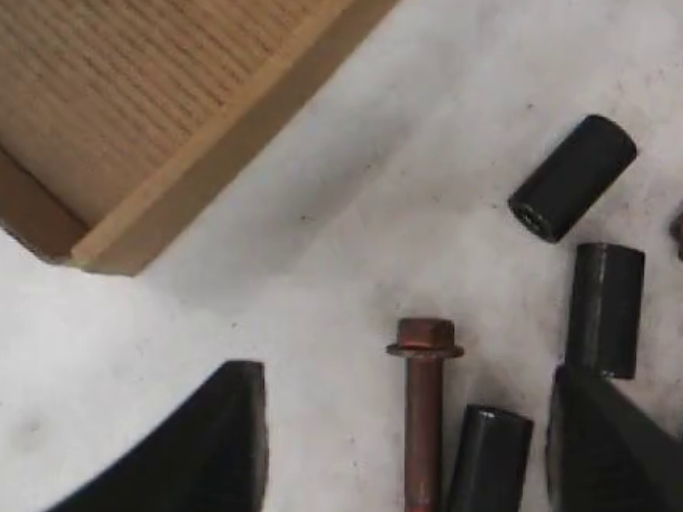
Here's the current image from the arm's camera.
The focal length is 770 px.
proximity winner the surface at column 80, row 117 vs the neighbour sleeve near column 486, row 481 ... The neighbour sleeve near column 486, row 481
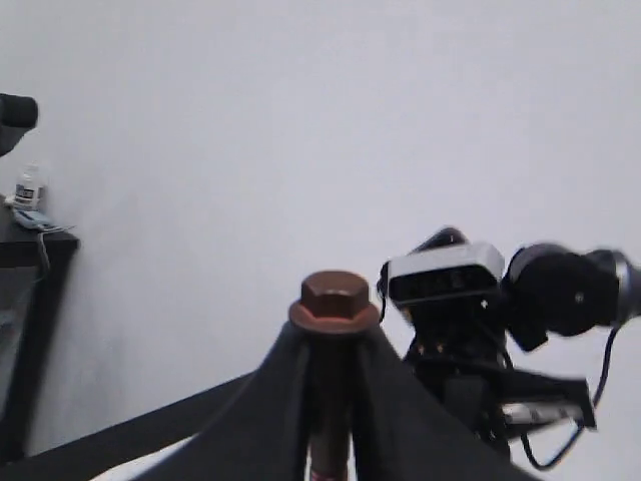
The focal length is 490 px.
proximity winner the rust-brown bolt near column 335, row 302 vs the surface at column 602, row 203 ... The rust-brown bolt near column 335, row 302
